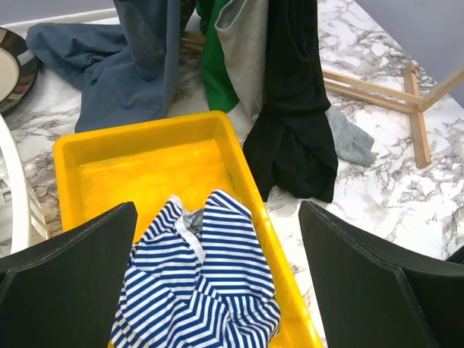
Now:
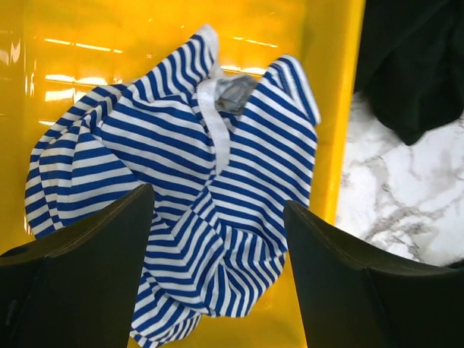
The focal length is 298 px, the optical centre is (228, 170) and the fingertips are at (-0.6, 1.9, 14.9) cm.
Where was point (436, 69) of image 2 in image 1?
[307, 158]
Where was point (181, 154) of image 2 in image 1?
[176, 256]
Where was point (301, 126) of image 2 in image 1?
[238, 219]
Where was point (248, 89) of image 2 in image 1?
[202, 213]
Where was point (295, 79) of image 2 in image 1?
[224, 198]
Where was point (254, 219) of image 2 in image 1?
[243, 288]
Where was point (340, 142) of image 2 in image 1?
[266, 218]
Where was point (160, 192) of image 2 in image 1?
[172, 281]
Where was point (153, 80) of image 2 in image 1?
[152, 229]
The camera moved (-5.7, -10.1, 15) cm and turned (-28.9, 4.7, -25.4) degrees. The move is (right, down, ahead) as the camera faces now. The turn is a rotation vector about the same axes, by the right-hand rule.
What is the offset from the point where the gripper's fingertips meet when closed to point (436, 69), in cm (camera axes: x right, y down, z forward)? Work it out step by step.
Same point in image 1: (307, 158)
Lens distortion: small
Without the rotation = (307, 158) rotated by (28.9, -4.7, 25.4) degrees = (323, 34)
Parallax in x = 323 - 436 = -113 px
Pixels from centre = 323 - 228 = 95 px
Depth = (focal length × move right - pixels from centre × move ahead) / parallax = (298 × (-5.7) - 95 × 15) / (-113) = (-1698.6 - 1425) / (-113) = -3123.6 / (-113) = 27.6 cm
Right of the camera ≈ 19.5 cm
Down from the camera ≈ -9.5 cm
Offset = (right, down, depth) - fingertips = (19.5, -9.5, 27.6) - (-0.6, 1.9, 14.9) = (20.1, -11.4, 12.7) cm
Between the fingers? no
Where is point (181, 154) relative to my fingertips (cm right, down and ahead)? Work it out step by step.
Same point in image 1: (176, 256)
Lens distortion: small
Without the rotation = (176, 256) rotated by (28.9, -4.7, 25.4) degrees = (151, 70)
Parallax in y = 70 - 154 = -84 px
Pixels from centre = 70 - 170 = -100 px
Depth = (focal length × move down - pixels from centre × move ahead) / parallax = (298 × (-10.1) - (-100) × 15) / (-84) = (-3009.8 - (-1500)) / (-84) = -1509.8 / (-84) = 18.0 cm
Right of the camera = (x - centre x) × depth / focal length = (181 - 228) × 18.0 / 298 = -2.8 cm
Down from the camera = (y - centre y) × depth / focal length = (154 - 170) × 18.0 / 298 = -1.0 cm
Offset = (right, down, depth) - fingertips = (-2.8, -1.0, 18.0) - (-0.6, 1.9, 14.9) = (-2.2, -2.9, 3.1) cm
Between the fingers? no
